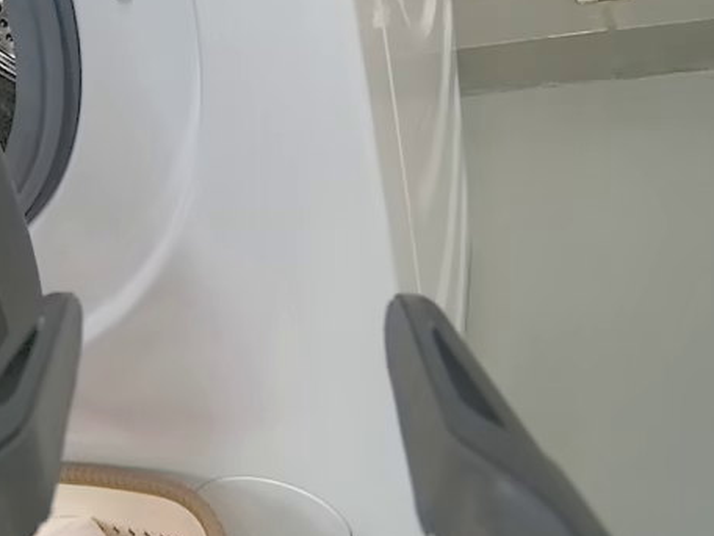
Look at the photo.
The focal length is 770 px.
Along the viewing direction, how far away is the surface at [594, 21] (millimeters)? approximately 1143 mm
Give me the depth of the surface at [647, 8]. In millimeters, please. approximately 1161 mm
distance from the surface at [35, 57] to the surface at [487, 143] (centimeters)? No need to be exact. approximately 80 cm
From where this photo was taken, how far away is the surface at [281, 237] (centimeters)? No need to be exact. approximately 38 cm
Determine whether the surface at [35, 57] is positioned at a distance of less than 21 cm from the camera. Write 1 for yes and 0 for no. 0
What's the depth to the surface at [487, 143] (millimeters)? approximately 1074 mm
